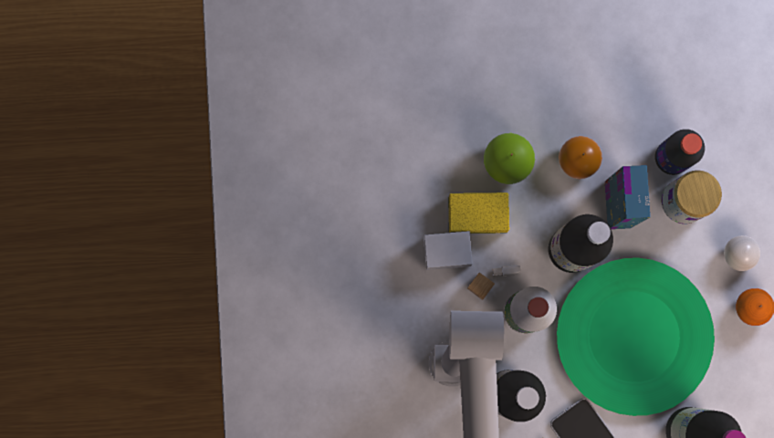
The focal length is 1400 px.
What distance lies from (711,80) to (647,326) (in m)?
0.42

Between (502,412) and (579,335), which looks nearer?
(502,412)

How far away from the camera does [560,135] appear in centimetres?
228.9

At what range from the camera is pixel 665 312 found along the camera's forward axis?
2256 mm

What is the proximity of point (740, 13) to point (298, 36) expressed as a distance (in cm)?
72.9

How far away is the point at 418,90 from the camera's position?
2.30m

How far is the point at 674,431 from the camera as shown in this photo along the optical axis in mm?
2168

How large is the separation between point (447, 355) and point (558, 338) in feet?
1.26

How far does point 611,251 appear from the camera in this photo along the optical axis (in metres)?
2.27

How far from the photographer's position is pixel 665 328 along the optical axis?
2253mm

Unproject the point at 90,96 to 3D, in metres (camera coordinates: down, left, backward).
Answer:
(-0.273, 0.660, -3.121)

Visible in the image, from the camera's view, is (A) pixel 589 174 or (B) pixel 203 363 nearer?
(A) pixel 589 174

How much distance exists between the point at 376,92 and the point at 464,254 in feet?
1.01

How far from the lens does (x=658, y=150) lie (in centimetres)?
225.9

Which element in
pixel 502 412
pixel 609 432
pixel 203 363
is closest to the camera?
pixel 502 412

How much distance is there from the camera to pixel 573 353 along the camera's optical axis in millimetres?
2241

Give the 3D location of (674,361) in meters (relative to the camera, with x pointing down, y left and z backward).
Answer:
(0.229, -0.460, -2.247)
